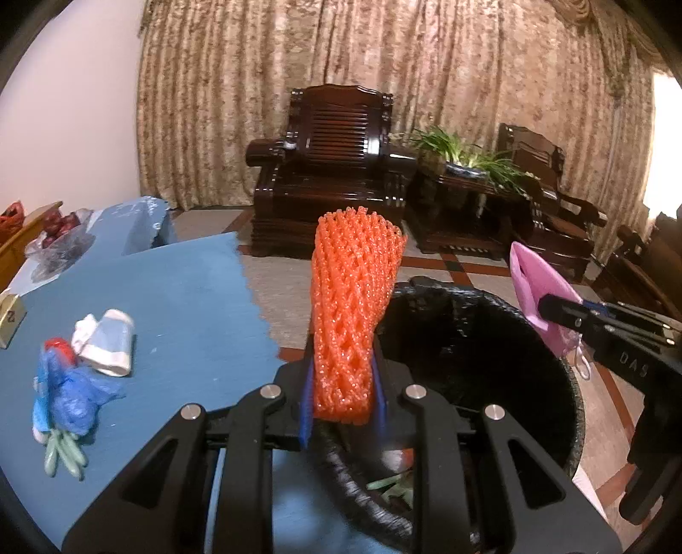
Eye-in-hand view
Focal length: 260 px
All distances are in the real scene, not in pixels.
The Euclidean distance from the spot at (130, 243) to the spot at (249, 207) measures 1.62 metres.
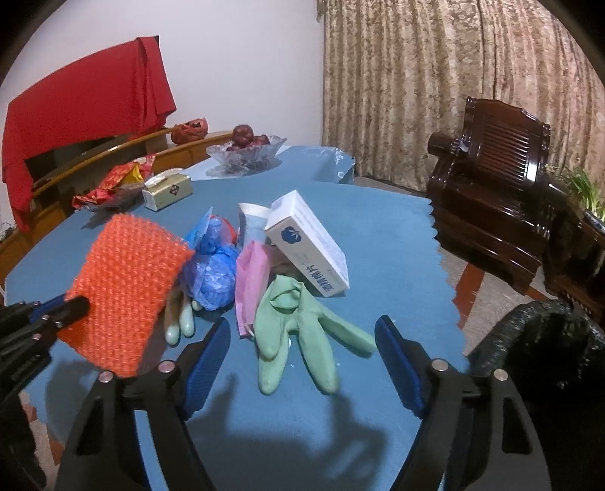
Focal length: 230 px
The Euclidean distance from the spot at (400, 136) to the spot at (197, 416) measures 2.28 metres.
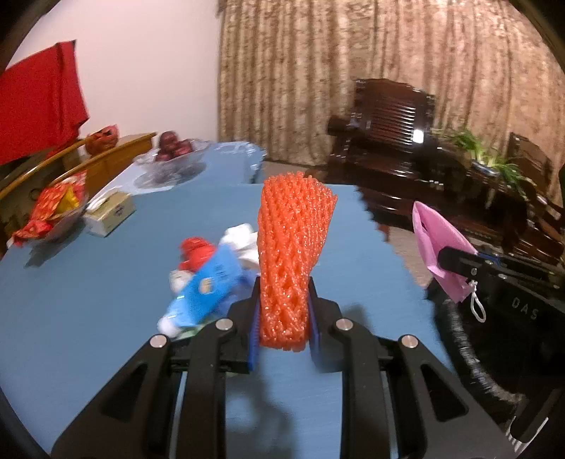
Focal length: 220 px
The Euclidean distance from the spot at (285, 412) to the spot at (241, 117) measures 2.54 metres.
